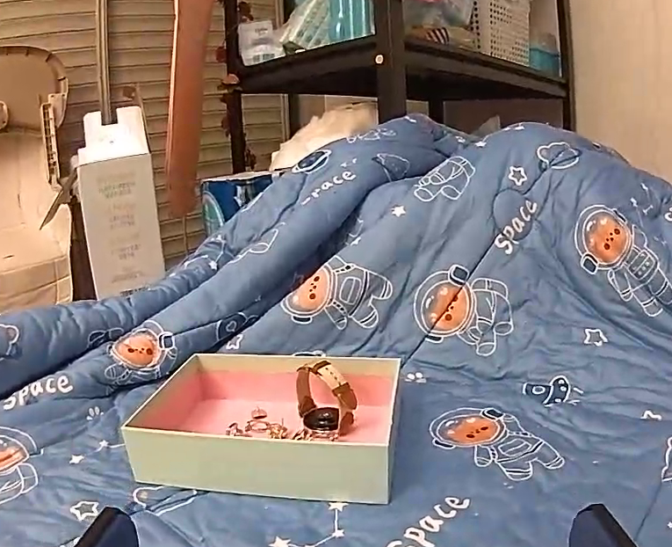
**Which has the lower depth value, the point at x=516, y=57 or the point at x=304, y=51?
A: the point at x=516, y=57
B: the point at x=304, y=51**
B

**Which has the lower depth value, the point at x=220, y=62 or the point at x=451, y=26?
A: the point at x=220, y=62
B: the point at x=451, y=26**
B

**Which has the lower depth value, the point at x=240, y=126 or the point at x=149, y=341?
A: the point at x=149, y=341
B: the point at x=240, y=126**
A

